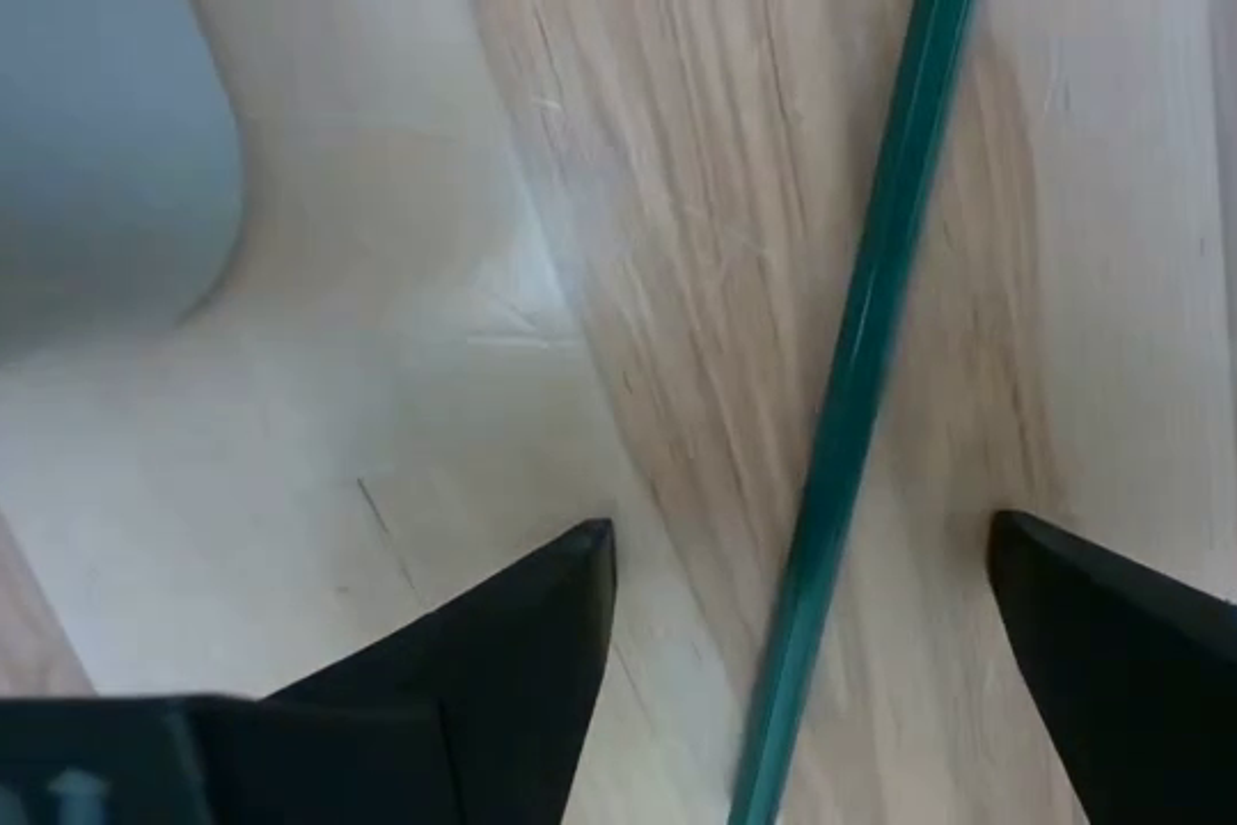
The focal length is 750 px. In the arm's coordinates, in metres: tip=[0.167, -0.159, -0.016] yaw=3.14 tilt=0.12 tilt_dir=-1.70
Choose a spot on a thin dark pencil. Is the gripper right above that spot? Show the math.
Thin dark pencil: pixel (873, 365)
Spot straight below the gripper: (800, 549)
Gap right in the picture ≈ 0.009 m
Gap up in the picture ≈ 0.028 m
Picture right, in the arm's axes = (cos(yaw), sin(yaw)) = (cos(3.14), sin(3.14)) = (-1.000, 0.002)
Picture up, in the arm's axes = (-sin(yaw), cos(yaw)) = (-0.002, -1.000)
Move = gap right · picture right + gap up · picture up = 0.009 · (-1.000, 0.002) + 0.028 · (-0.002, -1.000) = (-0.009, -0.028) m
New position = tip + move = (0.167, -0.159) + (-0.009, -0.028) = (0.158, -0.187) m
Distance to move = √((-0.009)² + (-0.028)²) = 0.029 m
Lined up (within 0.02 m)? 0.029 ≥ 0.02, so no
